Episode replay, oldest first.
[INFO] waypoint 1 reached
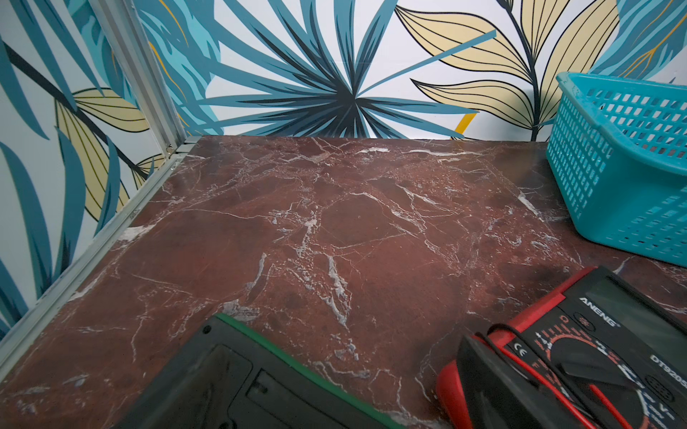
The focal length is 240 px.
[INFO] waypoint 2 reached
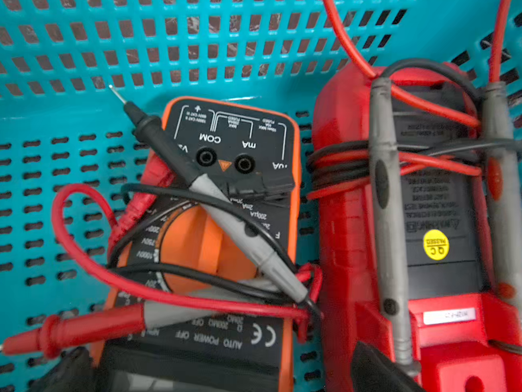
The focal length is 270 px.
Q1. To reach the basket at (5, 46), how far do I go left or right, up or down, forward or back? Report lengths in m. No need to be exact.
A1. left 0.10m; up 0.09m; forward 0.08m

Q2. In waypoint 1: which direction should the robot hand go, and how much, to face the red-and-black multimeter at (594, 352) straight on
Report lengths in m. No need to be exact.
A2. right 0.16m; down 0.05m

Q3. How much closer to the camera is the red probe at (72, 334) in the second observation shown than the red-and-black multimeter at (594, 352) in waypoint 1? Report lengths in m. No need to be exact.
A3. 0.06m

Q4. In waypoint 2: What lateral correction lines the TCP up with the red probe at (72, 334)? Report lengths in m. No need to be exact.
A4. left 0.05m

